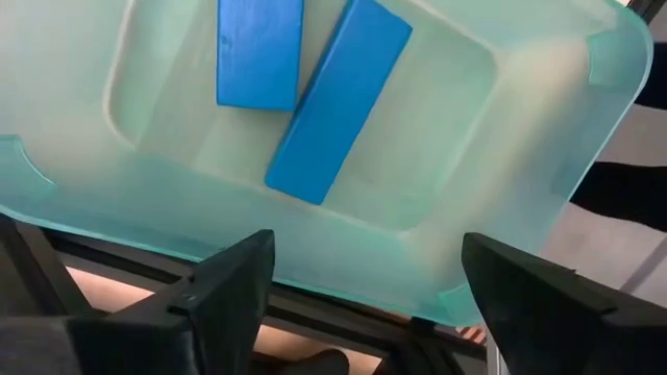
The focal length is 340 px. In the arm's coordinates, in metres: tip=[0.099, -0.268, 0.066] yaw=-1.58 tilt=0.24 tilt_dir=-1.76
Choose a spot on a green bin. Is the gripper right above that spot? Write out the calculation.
Green bin: pixel (500, 125)
Where the gripper would land: (328, 183)
Offset right in the picture ≈ 0.095 m
Offset up in the picture ≈ 0.023 m
Picture right, in the arm's axes = (cos(yaw), sin(yaw)) = (cos(-1.58), sin(-1.58)) = (-0.009, -1.000)
Picture up, in the arm's axes = (-sin(yaw), cos(yaw)) = (1.000, -0.009)
Move = offset right * picture right + offset up * picture up = 0.095 * (-0.009, -1.000) + 0.023 * (1.000, -0.009) = (0.022, -0.095) m
Goal = tip + move = (0.099, -0.268) + (0.022, -0.095) = (0.121, -0.363) m
Length of the move = sqrt(0.022^2 + (-0.095)^2) = 0.098 m
Lined up (within 0.02 m)? 0.098 >= 0.02, so no
